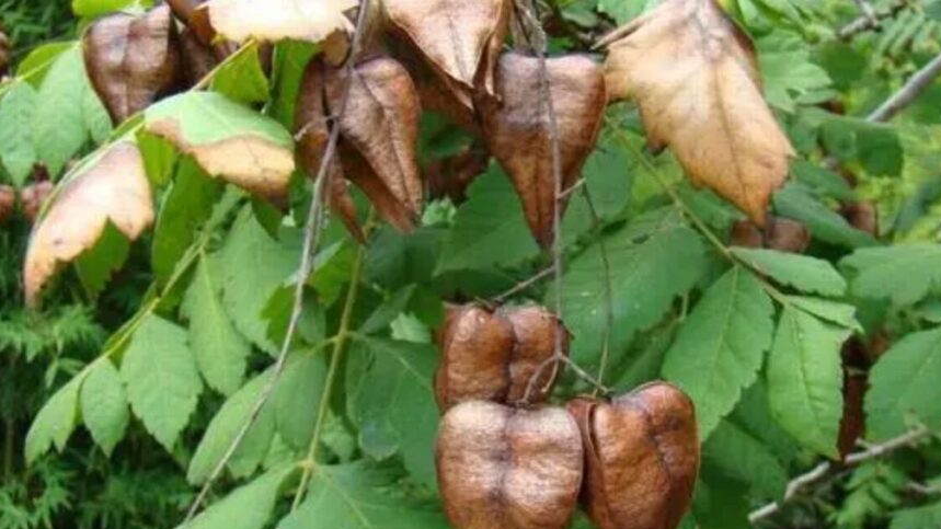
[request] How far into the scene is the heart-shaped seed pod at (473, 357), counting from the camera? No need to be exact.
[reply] approximately 65 cm
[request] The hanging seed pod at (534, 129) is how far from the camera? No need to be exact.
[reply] approximately 64 cm
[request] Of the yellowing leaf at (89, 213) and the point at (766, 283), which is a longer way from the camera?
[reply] the point at (766, 283)
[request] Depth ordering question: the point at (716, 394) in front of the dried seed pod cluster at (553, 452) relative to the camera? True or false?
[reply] false
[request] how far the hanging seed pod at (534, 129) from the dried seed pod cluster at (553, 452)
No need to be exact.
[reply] approximately 8 cm
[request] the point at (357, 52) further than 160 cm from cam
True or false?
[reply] false
